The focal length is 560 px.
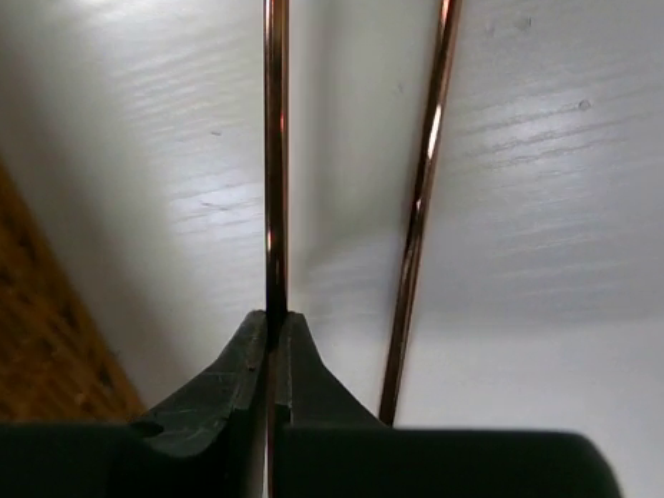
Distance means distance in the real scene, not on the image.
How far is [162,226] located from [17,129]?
44 millimetres

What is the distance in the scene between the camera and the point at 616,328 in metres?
0.17

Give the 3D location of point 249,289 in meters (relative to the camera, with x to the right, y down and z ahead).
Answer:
(-0.025, 0.012, 0.166)

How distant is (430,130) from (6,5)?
0.10m

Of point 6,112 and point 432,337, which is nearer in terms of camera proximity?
point 6,112

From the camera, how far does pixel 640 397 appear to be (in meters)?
0.19

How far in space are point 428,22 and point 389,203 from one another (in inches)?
1.79

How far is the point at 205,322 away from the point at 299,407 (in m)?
0.10

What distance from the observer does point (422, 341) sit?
0.575ft

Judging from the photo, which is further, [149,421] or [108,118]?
[108,118]

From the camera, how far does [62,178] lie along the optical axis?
146mm

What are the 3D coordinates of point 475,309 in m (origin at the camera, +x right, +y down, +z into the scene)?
(0.042, 0.018, 0.167)

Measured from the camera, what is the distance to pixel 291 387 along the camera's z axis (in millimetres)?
91

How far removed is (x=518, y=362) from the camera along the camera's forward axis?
0.18m

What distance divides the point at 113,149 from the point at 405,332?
0.321 ft

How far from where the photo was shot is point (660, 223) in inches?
5.81

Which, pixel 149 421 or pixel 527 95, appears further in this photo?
pixel 527 95

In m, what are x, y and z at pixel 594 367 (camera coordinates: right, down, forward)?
(0.082, 0.037, 0.179)

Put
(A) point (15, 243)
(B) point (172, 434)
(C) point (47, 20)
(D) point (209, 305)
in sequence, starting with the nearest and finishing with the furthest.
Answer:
(B) point (172, 434), (C) point (47, 20), (A) point (15, 243), (D) point (209, 305)

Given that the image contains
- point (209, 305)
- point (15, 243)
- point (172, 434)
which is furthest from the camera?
point (209, 305)

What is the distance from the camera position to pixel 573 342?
17.3cm

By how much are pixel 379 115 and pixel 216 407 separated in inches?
3.15

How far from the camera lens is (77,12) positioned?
121 mm
